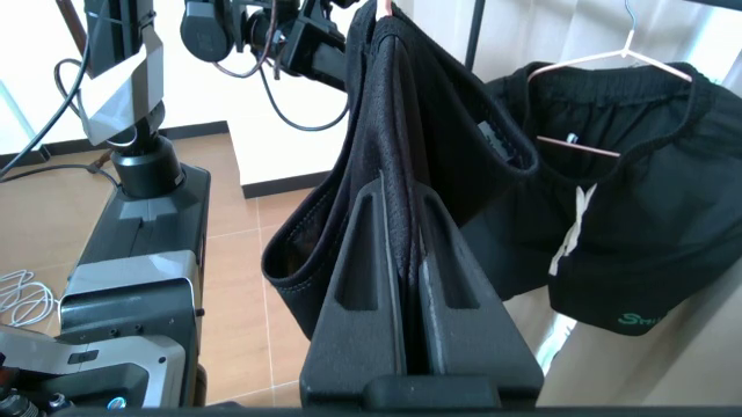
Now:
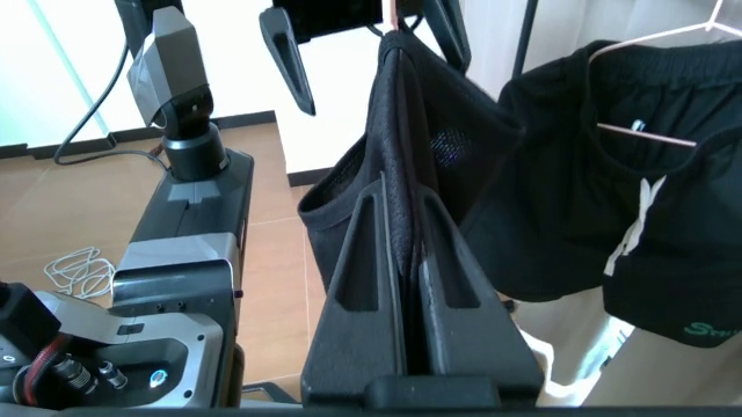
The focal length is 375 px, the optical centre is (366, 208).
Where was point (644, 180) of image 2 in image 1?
[578, 187]
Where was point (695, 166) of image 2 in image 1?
[619, 174]
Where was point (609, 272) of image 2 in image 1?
[553, 272]
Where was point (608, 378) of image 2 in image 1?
[557, 370]
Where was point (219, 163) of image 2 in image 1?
[175, 179]
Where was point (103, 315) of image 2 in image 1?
[51, 344]
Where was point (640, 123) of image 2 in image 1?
[573, 136]
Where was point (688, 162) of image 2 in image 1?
[614, 171]
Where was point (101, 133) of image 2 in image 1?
[32, 146]
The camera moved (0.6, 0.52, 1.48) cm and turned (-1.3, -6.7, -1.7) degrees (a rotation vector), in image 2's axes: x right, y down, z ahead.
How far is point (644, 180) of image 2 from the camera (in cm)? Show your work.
Match in image 1: (578, 187)
Lens distortion: small
With the camera's turn undone = (578, 187) rotated by (1.3, 6.7, 1.7) degrees = (641, 184)
Shift in y = 184 - 180 = 4 px, too small to triangulate
Estimated depth: about 44.6 cm
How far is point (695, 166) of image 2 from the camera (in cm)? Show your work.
Match in image 1: (619, 174)
Lens distortion: small
With the camera's turn undone = (619, 174) rotated by (1.3, 6.7, 1.7) degrees = (690, 171)
Shift in x = 690 - 695 = -5 px, too small to triangulate
Estimated depth: about 43.7 cm
